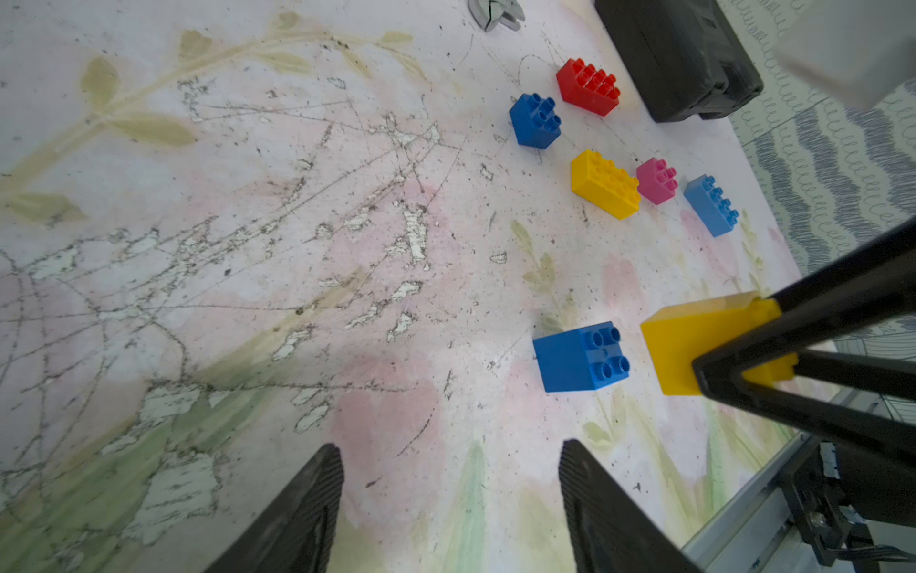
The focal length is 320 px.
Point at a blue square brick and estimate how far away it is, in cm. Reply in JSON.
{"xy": [583, 361], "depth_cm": 17.7}
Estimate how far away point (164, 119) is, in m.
0.149
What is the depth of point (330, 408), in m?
0.146
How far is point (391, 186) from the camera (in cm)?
19.6
